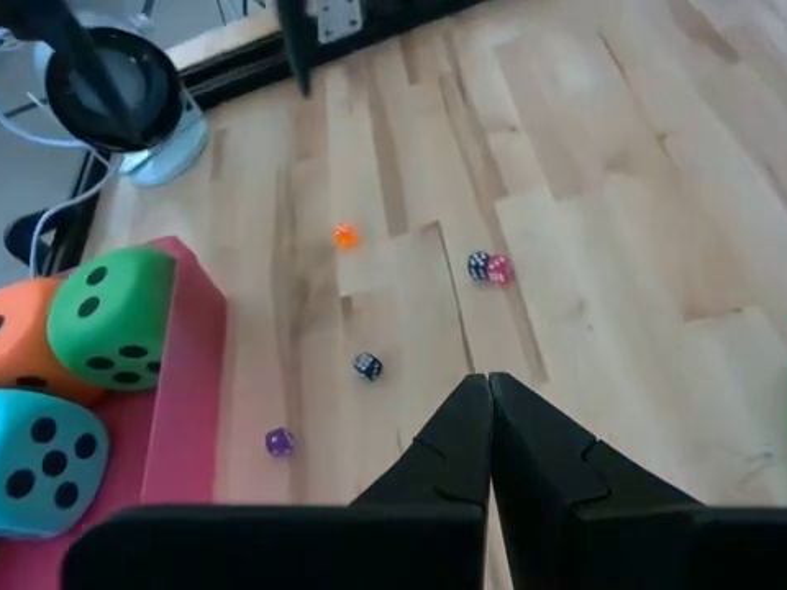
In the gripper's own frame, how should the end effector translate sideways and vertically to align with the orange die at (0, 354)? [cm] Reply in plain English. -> The gripper should go 30.6 cm left and 9.9 cm down.
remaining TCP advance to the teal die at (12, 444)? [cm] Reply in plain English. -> Around 17.0 cm to go.
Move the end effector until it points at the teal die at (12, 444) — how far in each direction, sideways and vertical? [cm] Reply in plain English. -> That's 26.9 cm left and 13.4 cm down.
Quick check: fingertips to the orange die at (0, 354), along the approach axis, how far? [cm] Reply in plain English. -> The orange die at (0, 354) is 22.1 cm ahead.
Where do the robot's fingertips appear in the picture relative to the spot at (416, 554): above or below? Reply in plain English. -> In the picture, the robot's fingertips are above the spot at (416, 554).
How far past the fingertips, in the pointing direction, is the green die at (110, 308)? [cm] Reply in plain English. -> 22.6 cm.
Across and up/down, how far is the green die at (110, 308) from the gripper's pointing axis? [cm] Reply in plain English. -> To center the green die at (110, 308) on the tool axis, the gripper moves 22.8 cm left and 6.8 cm down.
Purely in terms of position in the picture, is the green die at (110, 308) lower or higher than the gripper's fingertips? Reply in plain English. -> In the picture, the green die at (110, 308) appears higher than the gripper's fingertips.
